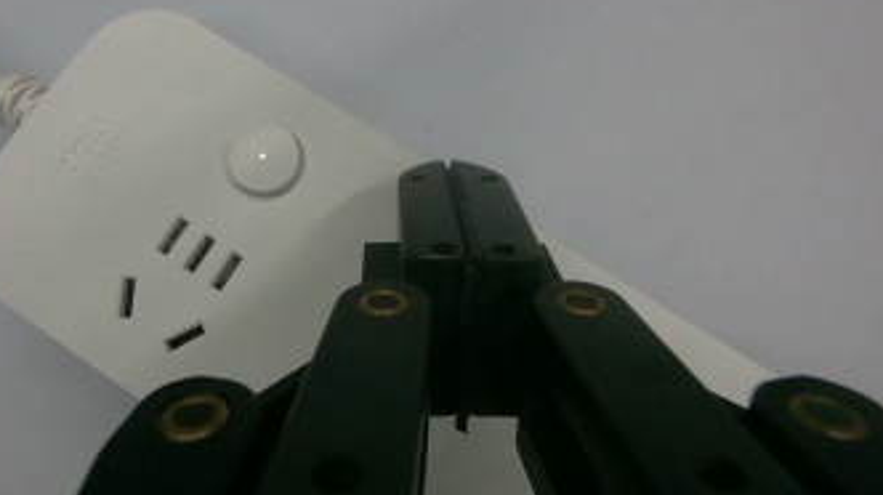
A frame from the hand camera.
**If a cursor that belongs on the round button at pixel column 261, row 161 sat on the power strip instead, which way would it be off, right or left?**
left

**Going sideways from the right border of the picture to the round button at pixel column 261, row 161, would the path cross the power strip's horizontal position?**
no

